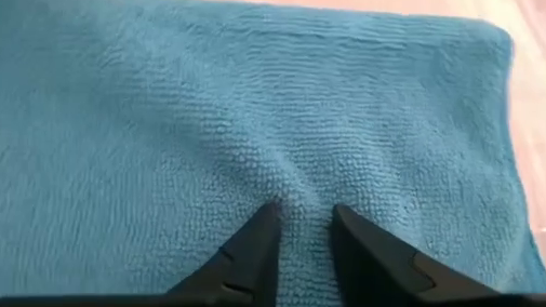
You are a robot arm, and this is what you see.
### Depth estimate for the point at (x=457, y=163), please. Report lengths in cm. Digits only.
12.0

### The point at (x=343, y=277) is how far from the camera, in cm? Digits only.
9.1

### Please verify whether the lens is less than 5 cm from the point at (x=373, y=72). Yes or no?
no

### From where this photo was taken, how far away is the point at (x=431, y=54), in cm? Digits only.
13.4

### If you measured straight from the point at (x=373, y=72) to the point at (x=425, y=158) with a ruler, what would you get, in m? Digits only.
0.037

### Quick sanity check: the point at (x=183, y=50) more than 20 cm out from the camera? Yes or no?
no

